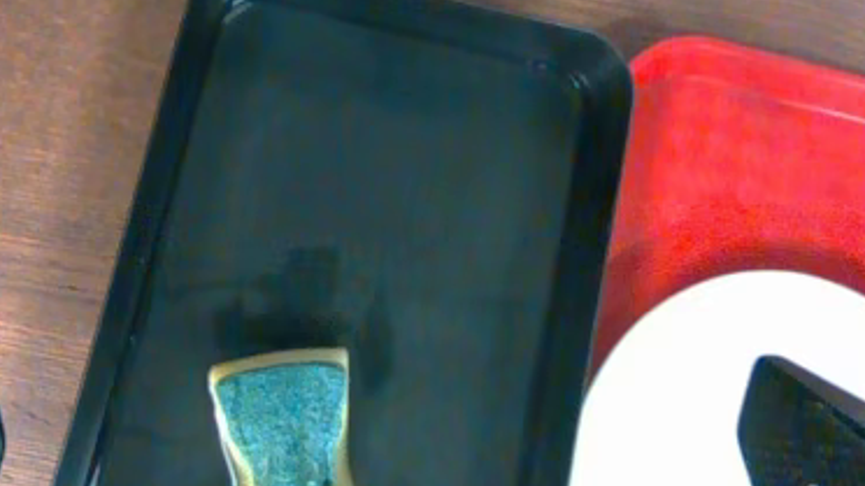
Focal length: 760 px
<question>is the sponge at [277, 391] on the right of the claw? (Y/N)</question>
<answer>N</answer>
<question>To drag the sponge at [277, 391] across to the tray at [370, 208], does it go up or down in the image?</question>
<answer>up</answer>
